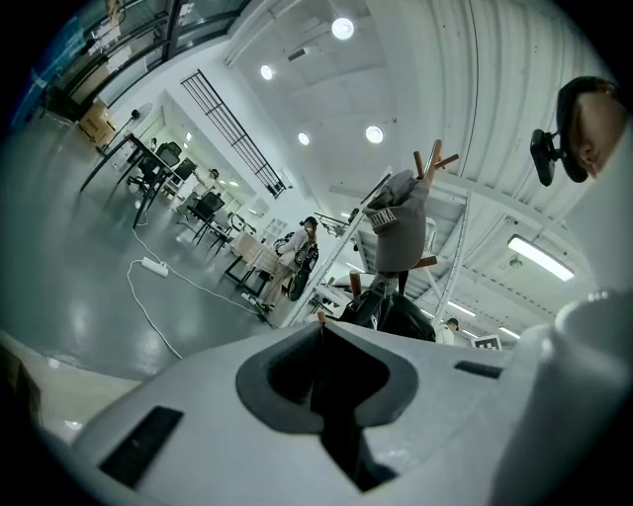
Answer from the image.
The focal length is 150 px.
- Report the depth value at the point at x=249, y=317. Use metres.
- 1.50 metres
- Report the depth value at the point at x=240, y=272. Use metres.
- 2.35 metres
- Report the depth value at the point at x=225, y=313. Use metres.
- 1.23 metres
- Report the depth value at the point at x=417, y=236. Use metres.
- 0.26 metres
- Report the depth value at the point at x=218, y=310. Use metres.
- 1.18 metres
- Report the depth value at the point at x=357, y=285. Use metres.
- 0.25 metres
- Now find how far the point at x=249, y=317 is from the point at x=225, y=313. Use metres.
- 0.33 metres
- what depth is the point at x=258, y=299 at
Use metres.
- 2.02 metres
